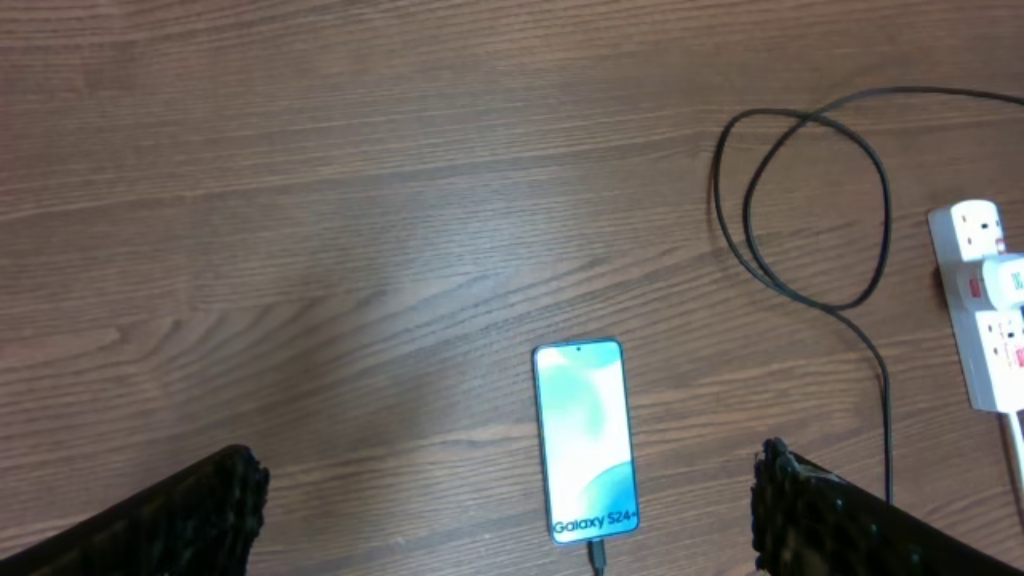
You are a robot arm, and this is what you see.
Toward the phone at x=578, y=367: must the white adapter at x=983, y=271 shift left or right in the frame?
left
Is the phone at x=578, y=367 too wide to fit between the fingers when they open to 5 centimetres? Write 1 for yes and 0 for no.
1
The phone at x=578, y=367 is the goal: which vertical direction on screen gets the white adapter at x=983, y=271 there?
down
